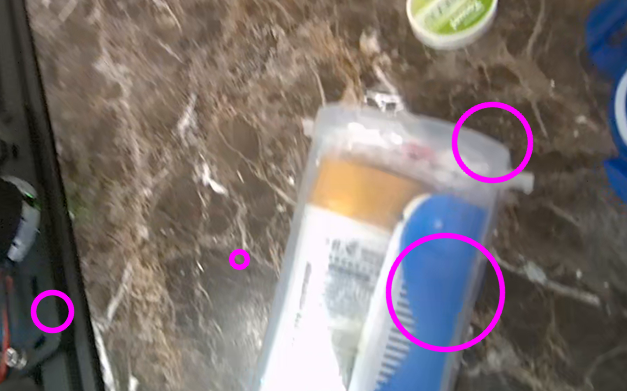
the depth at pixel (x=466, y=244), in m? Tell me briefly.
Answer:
Looking through the camera, pixel (x=466, y=244) is about 0.169 m away.
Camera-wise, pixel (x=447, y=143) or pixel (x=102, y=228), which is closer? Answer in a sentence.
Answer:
Of the two, pixel (x=447, y=143) and pixel (x=102, y=228), the one nearest the camera is pixel (x=447, y=143).
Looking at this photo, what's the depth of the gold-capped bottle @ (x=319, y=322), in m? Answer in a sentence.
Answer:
The estimated depth of the gold-capped bottle @ (x=319, y=322) from the camera is 0.171 m.
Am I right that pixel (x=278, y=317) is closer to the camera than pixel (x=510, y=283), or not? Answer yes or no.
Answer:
Yes
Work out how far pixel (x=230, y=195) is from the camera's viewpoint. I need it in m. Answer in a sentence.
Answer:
As far as I can tell, pixel (x=230, y=195) is 0.280 m from the camera.
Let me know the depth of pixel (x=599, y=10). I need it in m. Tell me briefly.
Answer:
The camera sees pixel (x=599, y=10) at a depth of 0.222 m.
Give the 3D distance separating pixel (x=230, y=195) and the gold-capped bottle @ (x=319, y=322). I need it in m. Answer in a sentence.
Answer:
The segment joining pixel (x=230, y=195) and the gold-capped bottle @ (x=319, y=322) has a length of 0.128 m.
